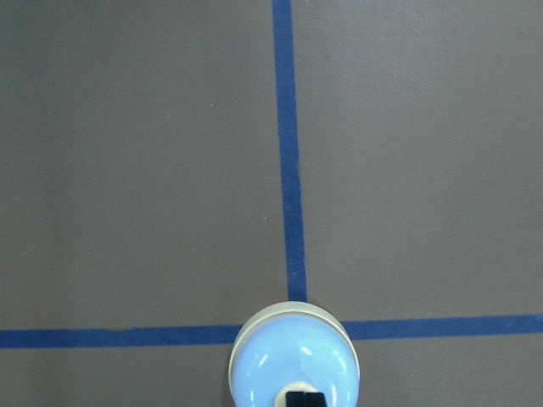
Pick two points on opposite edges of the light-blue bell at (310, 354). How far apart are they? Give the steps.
Physical size ≈ 6.0 cm
Edge pixels: (231, 354), (356, 354)
Size in pixels = 356 - 231 = 125 px
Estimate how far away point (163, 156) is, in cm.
20.6
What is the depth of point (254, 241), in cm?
20.5
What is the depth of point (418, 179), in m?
0.204
